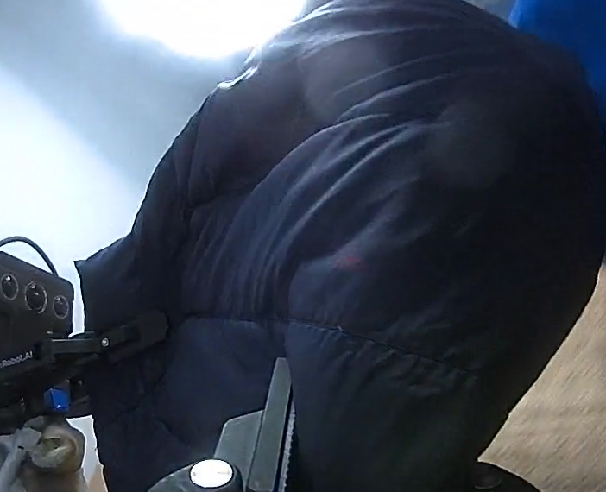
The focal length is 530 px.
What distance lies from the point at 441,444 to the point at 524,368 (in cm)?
2.4

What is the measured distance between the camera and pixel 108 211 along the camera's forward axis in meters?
0.808

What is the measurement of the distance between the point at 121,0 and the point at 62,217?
34.6 centimetres

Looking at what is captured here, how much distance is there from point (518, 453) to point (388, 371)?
0.190 meters

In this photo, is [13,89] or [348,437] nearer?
[348,437]

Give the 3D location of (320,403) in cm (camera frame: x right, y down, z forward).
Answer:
(0.3, 3.1, 10.1)

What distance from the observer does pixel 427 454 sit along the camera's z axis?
0.088 m

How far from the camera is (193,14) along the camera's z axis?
579mm

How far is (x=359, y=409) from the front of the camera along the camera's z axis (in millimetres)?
96

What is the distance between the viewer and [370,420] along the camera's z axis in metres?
0.094

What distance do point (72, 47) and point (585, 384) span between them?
88.3 centimetres

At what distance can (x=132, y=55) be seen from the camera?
87.3cm

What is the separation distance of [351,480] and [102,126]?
84.1 centimetres

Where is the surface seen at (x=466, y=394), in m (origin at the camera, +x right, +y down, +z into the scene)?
(0.030, 0.028, 0.092)

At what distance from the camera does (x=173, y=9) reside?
0.580 meters

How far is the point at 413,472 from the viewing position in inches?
3.44

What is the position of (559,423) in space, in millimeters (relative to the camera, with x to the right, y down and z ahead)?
(127, 91, 234)

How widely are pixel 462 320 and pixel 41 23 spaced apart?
91.7 centimetres

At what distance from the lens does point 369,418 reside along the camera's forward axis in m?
0.095
